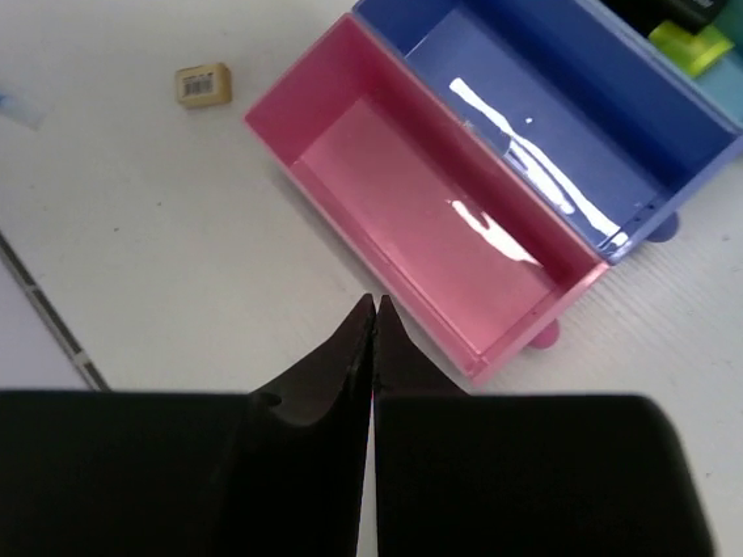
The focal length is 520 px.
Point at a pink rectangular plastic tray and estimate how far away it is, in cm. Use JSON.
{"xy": [456, 236], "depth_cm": 28.8}
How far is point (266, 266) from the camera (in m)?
0.312
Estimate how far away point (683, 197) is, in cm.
20.2
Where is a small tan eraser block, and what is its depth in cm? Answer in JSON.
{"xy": [203, 85], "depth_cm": 32.1}
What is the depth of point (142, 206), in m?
0.334
